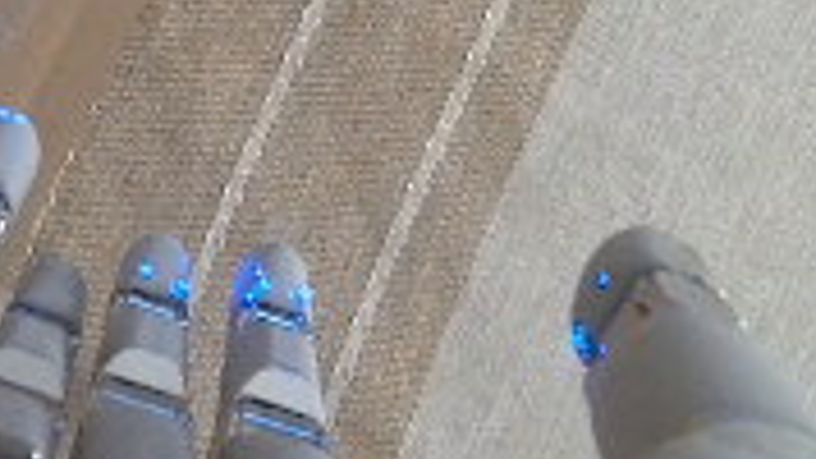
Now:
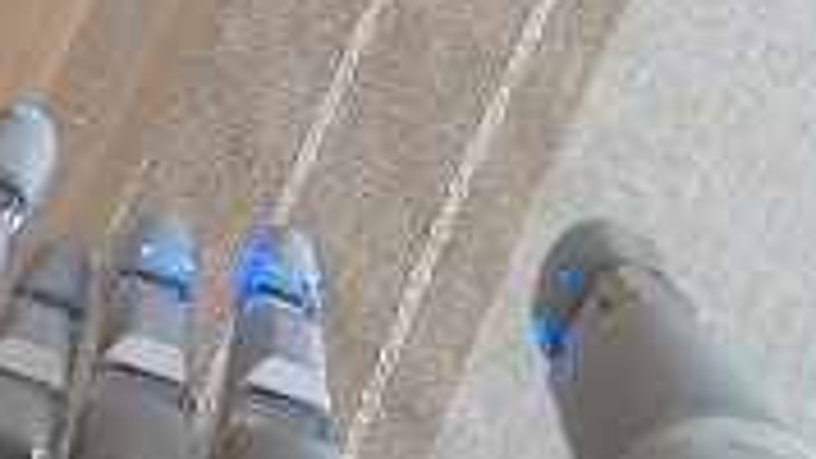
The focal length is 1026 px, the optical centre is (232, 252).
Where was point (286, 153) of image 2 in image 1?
[229, 148]
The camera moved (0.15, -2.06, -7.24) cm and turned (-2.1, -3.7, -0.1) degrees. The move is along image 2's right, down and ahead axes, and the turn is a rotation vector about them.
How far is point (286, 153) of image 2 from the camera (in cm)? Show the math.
In image 1: (229, 148)
Lens distortion: small
Corrected for the turn = (229, 148) rotated by (2.1, 3.7, 0.1) degrees = (296, 110)
Shift in y = 110 - 153 = -43 px
Pixels from centre = 110 - 252 = -142 px
Depth = (focal length · move down - pixels from centre · move ahead) / shift = (1026 · (-2.06) - (-142) · (-7.24)) / (-43) = (-2113.56 - 1028.08) / (-43) = -3141.64 / (-43) = 73.1 cm
